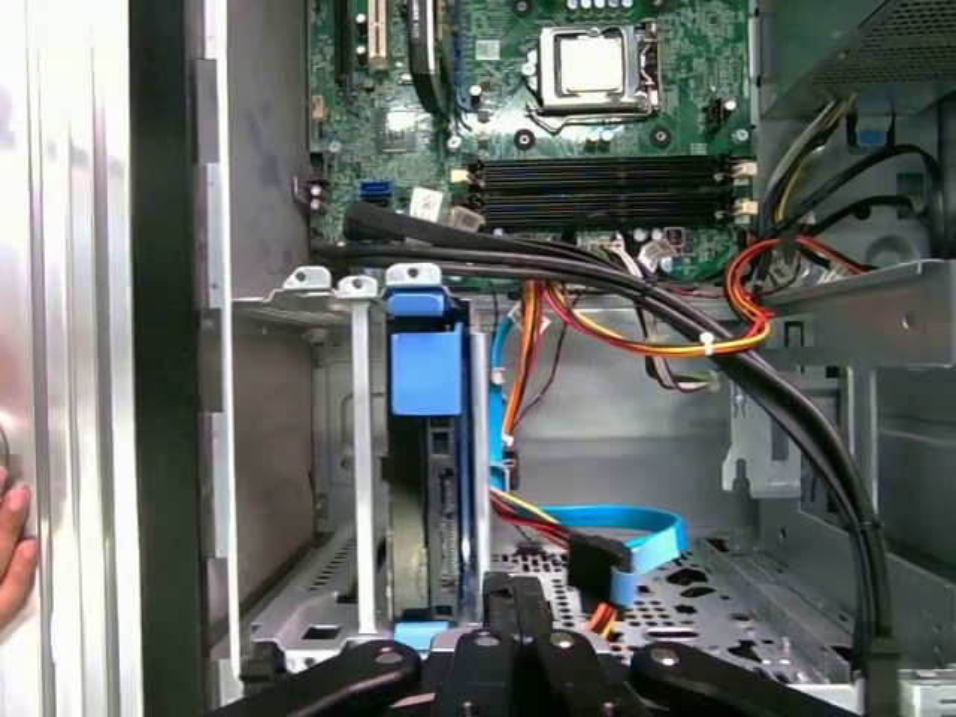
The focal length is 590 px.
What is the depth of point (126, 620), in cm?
35.2
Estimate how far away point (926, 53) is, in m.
0.262
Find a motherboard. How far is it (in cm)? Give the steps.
Pixel: (575, 120)
Edges: (311, 140), (750, 140)
Apparent size = 750 − 311 = 439 px
Actual size ≈ 24.1 cm
Distance = focal length × actual size ÷ apparent size = 590 × 24.1 ÷ 439 = 32.4 cm
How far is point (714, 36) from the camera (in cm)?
32.2
